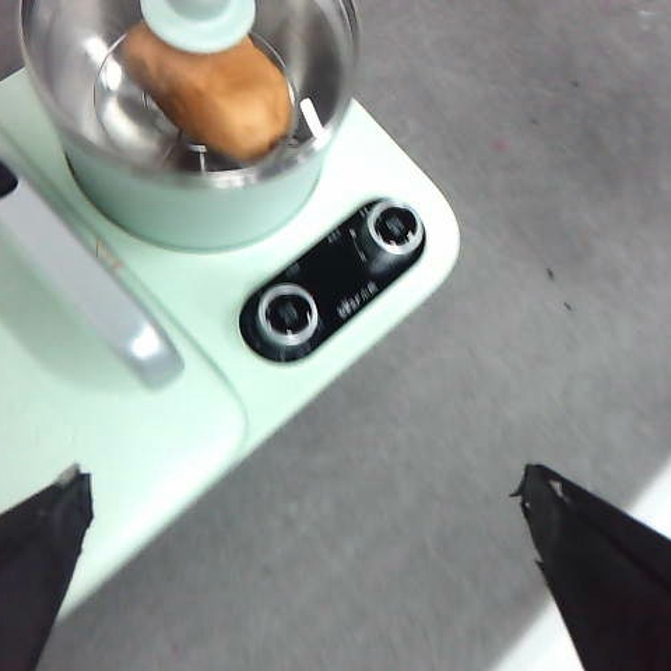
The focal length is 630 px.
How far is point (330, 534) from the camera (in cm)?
39.9
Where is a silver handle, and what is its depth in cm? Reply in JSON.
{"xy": [41, 234], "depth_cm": 28.5}
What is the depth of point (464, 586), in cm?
40.5
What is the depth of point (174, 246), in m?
0.363
